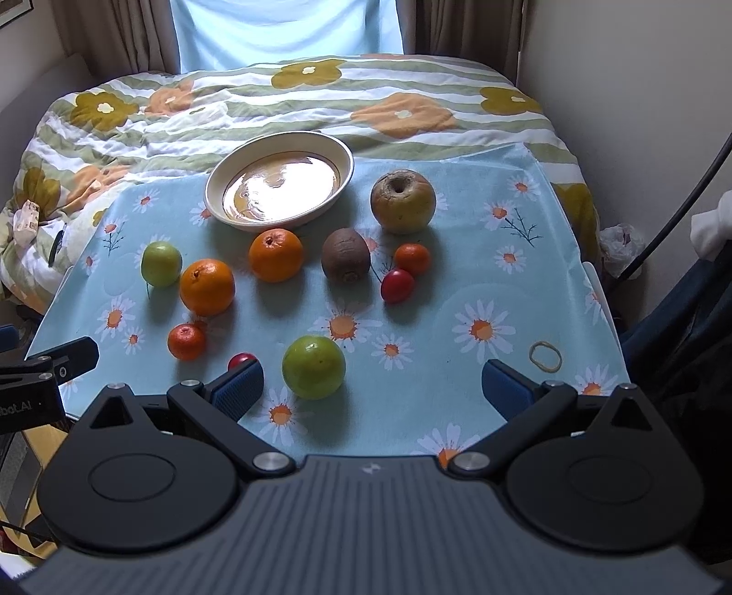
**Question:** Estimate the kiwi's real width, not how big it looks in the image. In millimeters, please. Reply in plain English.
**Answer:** About 48 millimetres.

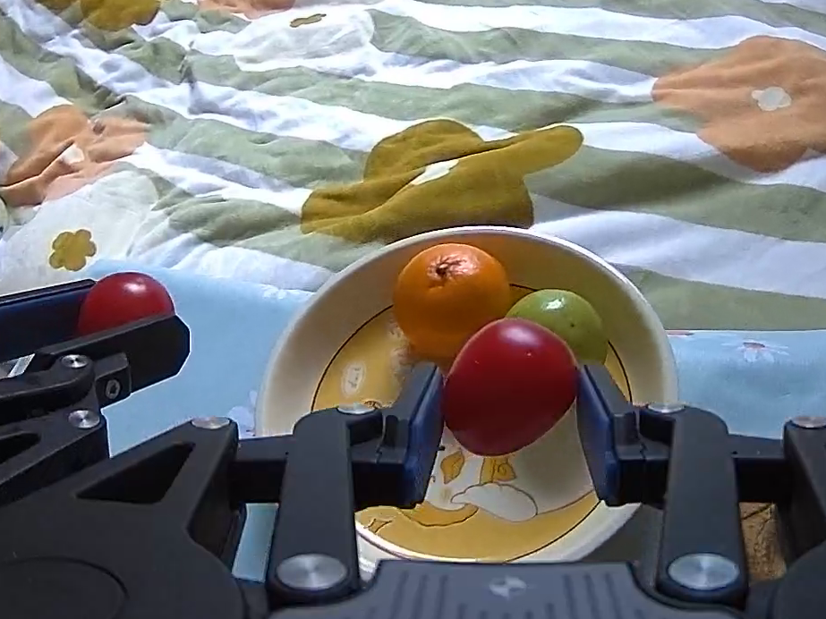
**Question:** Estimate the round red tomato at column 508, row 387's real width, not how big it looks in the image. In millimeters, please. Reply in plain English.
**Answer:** About 31 millimetres.

